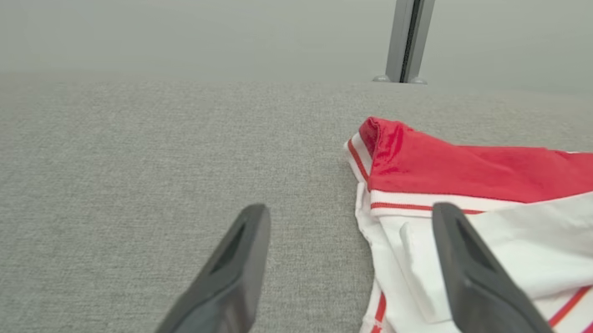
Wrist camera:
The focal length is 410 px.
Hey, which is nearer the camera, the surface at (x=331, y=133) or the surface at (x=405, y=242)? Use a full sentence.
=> Between the surface at (x=331, y=133) and the surface at (x=405, y=242), the lens is nearest to the surface at (x=405, y=242).
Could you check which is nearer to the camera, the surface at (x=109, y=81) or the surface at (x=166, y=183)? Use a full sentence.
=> Comparing the surface at (x=109, y=81) and the surface at (x=166, y=183), the smaller distance from the camera belongs to the surface at (x=166, y=183).
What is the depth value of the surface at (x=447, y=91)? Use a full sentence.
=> The distance between the lens and the surface at (x=447, y=91) is 40.0 cm.
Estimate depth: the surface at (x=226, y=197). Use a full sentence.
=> The surface at (x=226, y=197) appears at a camera distance of 24.8 cm.
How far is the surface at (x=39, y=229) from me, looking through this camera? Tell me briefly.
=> The surface at (x=39, y=229) sits 23.0 cm from the camera.
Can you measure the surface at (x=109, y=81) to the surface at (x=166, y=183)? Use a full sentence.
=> The segment joining the surface at (x=109, y=81) and the surface at (x=166, y=183) has a length of 19.5 cm.
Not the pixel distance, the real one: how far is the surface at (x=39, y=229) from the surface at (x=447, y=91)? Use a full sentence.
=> The Euclidean distance from the surface at (x=39, y=229) to the surface at (x=447, y=91) measures 34.8 cm.
